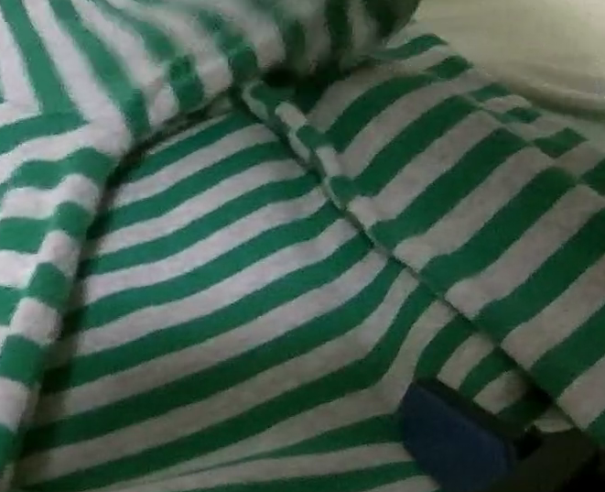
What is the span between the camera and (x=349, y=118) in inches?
8.41

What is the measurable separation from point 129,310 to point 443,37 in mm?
215

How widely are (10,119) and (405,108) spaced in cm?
12.4

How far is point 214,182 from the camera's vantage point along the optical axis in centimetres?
19.8

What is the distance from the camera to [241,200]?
0.641 feet

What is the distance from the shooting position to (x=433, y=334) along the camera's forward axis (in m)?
0.166

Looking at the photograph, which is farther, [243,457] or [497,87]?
[497,87]

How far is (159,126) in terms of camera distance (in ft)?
0.677

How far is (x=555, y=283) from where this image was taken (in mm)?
171

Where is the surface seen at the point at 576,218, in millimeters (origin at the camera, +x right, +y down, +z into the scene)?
(78, -7, 182)

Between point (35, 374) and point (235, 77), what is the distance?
0.384 feet

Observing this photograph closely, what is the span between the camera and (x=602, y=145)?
0.256 metres

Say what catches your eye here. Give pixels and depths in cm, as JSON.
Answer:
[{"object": "striped shirt", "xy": [189, 272], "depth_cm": 17.8}]

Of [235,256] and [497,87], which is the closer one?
[235,256]

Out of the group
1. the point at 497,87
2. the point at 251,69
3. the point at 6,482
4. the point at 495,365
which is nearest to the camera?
the point at 6,482

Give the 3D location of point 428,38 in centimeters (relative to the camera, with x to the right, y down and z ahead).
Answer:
(5.7, -8.8, 28.3)

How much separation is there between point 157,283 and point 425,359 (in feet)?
0.232

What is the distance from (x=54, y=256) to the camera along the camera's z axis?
159 millimetres
